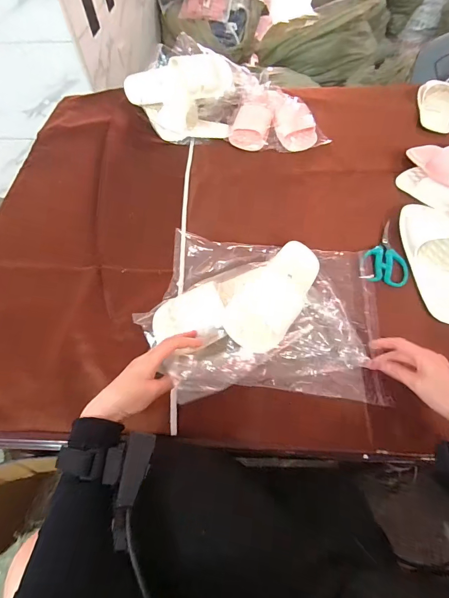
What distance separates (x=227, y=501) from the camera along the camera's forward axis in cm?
48.9

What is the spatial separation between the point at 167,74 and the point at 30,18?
2.514 ft

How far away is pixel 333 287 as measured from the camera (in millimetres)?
615

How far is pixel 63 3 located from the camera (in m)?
1.092

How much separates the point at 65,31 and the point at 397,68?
1602 mm

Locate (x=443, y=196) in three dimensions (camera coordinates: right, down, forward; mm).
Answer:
(445, -211, 666)

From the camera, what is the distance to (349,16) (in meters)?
1.534

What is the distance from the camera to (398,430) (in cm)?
48.9

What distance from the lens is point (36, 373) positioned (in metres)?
0.552

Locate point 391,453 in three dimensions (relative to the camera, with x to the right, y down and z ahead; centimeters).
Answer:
(23.2, 21.4, 47.7)

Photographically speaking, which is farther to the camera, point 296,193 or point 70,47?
point 70,47

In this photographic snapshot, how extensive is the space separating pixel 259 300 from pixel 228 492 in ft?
0.947

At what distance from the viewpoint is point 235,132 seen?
83.4 cm

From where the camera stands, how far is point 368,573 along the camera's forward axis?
16.28 inches

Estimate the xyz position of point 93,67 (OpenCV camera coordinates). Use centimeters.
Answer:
(-54.7, -96.4, 130.2)

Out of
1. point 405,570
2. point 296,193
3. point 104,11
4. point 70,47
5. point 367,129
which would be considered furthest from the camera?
point 104,11

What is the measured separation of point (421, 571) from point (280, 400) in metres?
0.244

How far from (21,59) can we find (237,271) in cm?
139.8

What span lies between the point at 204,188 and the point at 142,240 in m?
0.202

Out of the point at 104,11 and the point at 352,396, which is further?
the point at 104,11

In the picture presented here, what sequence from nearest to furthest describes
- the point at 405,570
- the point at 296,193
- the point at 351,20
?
the point at 405,570 → the point at 296,193 → the point at 351,20

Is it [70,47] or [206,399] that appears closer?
[206,399]

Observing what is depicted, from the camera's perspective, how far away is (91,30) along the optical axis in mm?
1267
